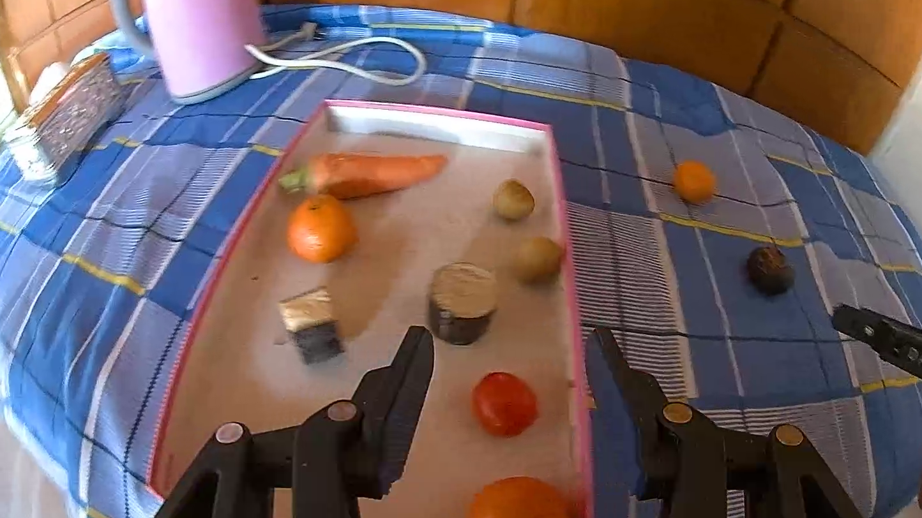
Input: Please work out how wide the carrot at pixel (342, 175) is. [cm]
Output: Around 2.7 centimeters, I'd say.
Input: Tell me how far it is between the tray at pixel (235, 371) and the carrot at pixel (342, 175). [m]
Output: 0.134 meters or so.
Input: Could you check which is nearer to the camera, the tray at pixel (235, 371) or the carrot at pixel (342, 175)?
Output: The tray is in front.
